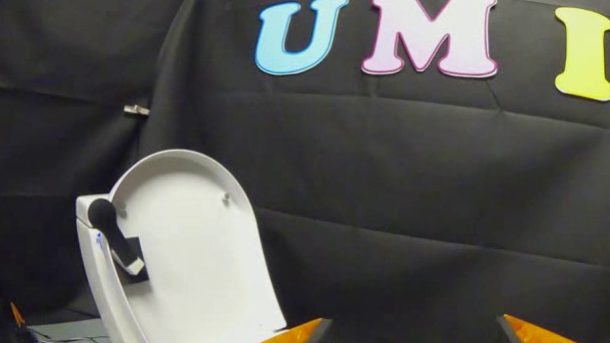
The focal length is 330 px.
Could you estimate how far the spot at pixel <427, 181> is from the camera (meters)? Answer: Roughly 0.73 meters
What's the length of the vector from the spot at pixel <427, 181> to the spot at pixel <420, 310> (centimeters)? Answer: Roughly 37 centimeters
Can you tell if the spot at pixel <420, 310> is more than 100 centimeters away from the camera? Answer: No
